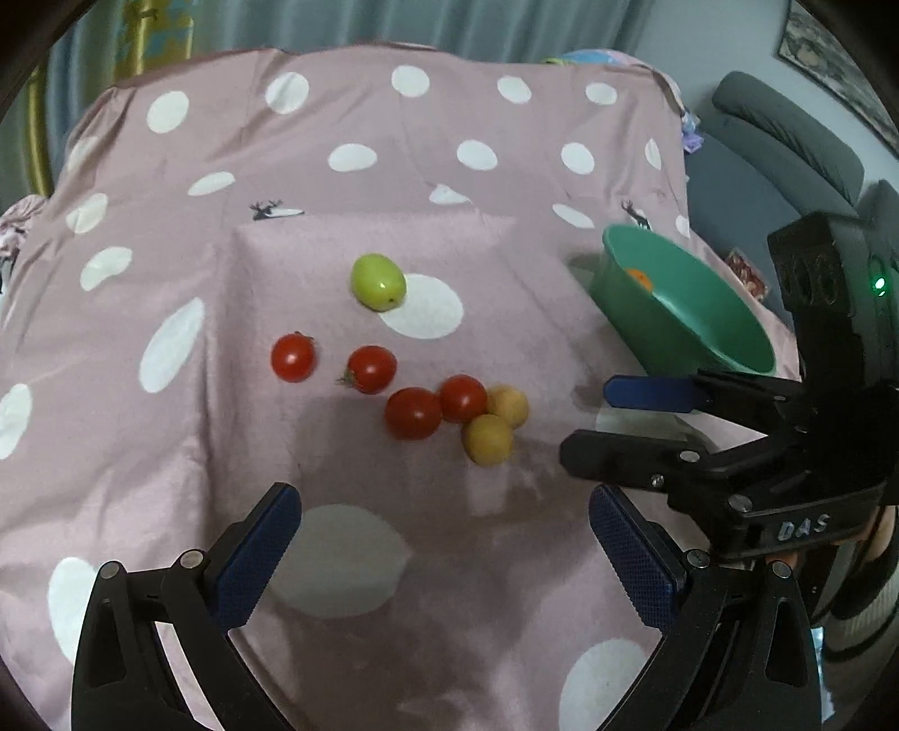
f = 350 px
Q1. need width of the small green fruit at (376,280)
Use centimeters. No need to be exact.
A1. ~4 centimeters

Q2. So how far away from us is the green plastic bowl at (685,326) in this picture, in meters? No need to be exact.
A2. ~0.19 meters

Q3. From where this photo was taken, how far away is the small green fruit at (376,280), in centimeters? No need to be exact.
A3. ~23 centimeters

